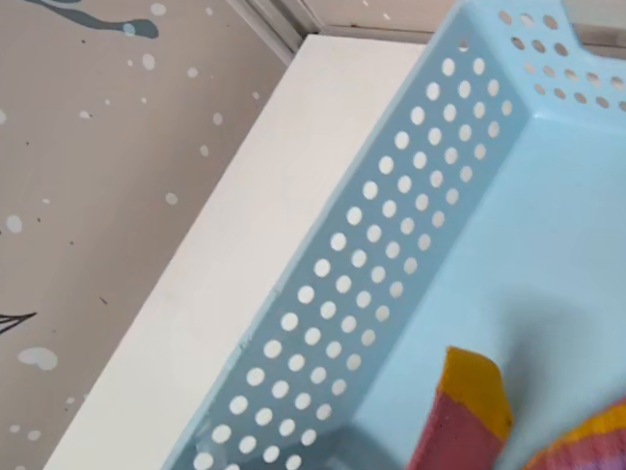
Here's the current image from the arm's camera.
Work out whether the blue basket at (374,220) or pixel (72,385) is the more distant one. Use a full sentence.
Of the blue basket at (374,220) and pixel (72,385), the camera is farther from pixel (72,385).
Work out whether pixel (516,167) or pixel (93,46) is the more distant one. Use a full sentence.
Of pixel (516,167) and pixel (93,46), the camera is farther from pixel (93,46).
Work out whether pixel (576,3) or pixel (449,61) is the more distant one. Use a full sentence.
Of pixel (576,3) and pixel (449,61), the camera is farther from pixel (449,61).
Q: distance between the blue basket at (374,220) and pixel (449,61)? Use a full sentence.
The direct distance between the blue basket at (374,220) and pixel (449,61) works out to 8.8 centimeters.
